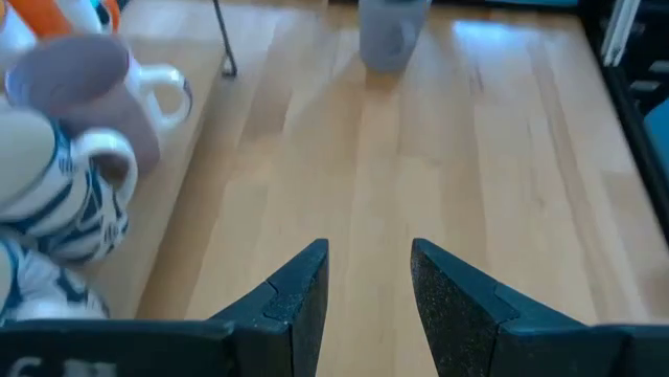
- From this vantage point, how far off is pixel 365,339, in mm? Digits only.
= 299
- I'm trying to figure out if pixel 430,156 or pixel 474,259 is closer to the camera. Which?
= pixel 474,259
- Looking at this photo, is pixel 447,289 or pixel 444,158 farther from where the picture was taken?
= pixel 444,158
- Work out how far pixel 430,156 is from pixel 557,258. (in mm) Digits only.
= 168
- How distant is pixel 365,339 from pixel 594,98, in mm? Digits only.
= 436
